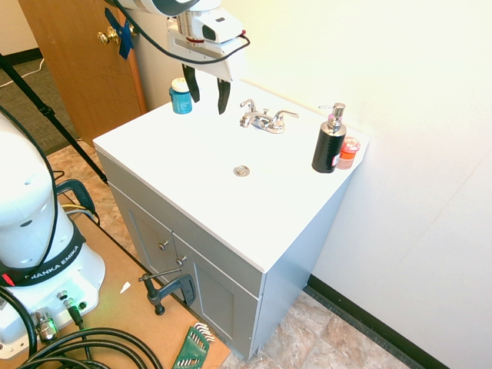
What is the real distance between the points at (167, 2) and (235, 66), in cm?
16.4
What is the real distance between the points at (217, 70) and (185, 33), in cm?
8.8
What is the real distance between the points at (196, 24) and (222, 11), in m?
0.060
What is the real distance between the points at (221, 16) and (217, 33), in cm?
4.7
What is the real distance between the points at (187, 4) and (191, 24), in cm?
7.5
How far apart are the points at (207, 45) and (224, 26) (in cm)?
6.5
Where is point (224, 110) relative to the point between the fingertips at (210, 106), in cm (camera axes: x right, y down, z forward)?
3.5, 1.7, -3.1
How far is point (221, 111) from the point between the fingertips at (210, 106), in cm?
5.1
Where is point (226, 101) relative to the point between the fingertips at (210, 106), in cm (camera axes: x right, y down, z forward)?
4.1, 0.0, -4.5
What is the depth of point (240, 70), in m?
0.593
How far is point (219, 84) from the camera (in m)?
0.639
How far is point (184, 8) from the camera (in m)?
0.486
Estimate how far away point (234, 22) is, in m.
0.555
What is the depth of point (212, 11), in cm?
54.9
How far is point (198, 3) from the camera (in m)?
0.531
